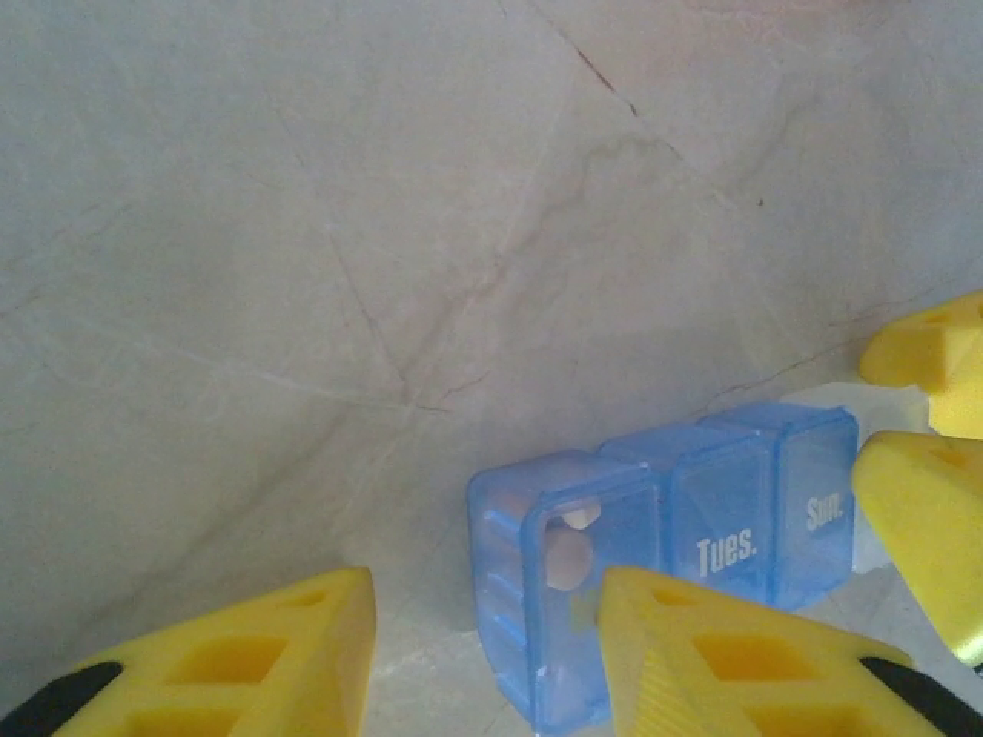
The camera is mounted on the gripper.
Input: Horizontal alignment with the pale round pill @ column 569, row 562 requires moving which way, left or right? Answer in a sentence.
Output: From the hand's current position, the pale round pill @ column 569, row 562 is to the right.
